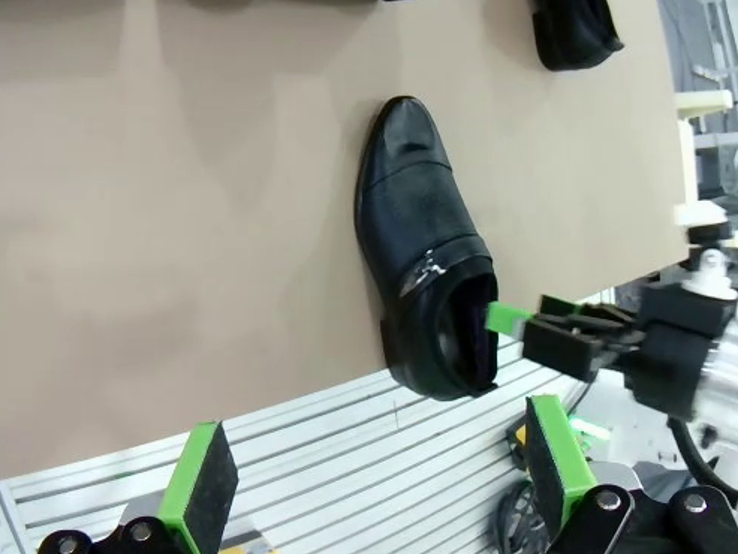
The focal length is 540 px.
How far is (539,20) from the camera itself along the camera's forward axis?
23.86 inches

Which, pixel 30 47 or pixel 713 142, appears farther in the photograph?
pixel 713 142

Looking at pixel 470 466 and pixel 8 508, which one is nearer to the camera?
pixel 8 508

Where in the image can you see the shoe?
(425, 261)

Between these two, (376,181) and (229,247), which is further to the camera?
(376,181)

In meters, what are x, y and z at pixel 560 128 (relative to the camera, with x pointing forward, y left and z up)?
(0.647, -0.245, 0.190)

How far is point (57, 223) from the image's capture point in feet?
1.12

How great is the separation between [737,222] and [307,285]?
2.35 meters

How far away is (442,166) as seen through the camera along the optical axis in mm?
483

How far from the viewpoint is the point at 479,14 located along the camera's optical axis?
56.2 cm

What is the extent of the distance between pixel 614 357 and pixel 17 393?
1.389 feet

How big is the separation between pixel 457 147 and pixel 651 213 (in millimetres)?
441

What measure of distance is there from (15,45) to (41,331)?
21.0cm

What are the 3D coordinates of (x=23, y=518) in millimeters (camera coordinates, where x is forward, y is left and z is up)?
(439, 356, -249)

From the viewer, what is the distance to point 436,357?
44.3 cm

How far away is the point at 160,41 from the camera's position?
374mm

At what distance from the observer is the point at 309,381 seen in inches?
18.23

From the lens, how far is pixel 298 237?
0.45 meters
